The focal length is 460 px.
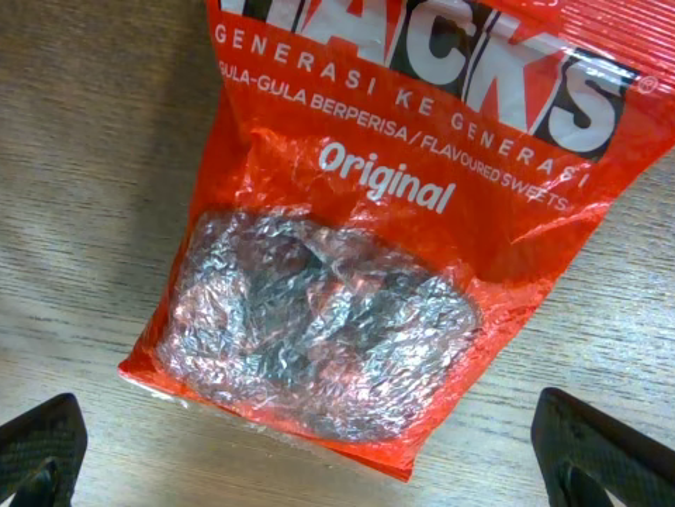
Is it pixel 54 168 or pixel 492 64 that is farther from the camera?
pixel 54 168

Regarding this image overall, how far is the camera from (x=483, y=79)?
9.3cm

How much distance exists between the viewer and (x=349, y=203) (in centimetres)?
10.3

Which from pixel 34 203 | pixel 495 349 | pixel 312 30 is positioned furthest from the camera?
pixel 34 203

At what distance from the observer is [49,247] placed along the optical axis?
0.155 m

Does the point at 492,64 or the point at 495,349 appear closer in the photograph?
the point at 492,64

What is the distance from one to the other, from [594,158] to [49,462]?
0.401 feet

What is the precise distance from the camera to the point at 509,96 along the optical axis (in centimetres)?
9.4

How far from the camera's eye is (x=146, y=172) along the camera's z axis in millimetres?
137

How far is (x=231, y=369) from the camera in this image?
129mm

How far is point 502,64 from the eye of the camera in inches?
3.64

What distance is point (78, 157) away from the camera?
0.136m

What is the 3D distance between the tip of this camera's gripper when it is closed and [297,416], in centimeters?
4.5

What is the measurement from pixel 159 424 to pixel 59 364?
5.0 centimetres

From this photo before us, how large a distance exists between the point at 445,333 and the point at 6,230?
0.151m

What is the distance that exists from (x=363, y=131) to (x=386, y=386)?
0.069 m

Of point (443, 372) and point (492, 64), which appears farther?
point (443, 372)

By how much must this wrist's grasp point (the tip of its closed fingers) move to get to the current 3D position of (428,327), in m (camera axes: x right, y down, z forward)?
(0.029, -0.016, 0.020)

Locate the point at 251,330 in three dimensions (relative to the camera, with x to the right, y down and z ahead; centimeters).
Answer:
(-2.3, 2.1, 12.1)

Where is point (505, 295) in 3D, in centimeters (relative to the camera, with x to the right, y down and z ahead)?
(4.0, 1.0, 11.1)

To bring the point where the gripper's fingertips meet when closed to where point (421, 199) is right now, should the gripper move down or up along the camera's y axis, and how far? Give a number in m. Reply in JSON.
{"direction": "up", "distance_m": 0.046}

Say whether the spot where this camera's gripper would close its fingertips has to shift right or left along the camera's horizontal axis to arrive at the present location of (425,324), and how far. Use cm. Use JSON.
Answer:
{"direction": "right", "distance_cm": 2.8}

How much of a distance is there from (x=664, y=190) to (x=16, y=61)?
0.182 m

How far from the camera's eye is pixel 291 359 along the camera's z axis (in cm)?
12.4

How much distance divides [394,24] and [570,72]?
0.036m

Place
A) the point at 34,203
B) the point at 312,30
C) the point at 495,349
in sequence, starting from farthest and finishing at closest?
the point at 34,203 > the point at 495,349 > the point at 312,30

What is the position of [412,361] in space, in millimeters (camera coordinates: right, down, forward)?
(19, 28, 121)
